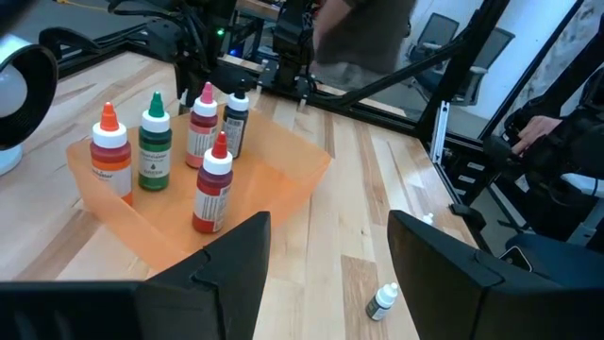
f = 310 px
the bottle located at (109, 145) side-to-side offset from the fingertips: Left by 0.192 m
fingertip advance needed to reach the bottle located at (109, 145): 0.177 m
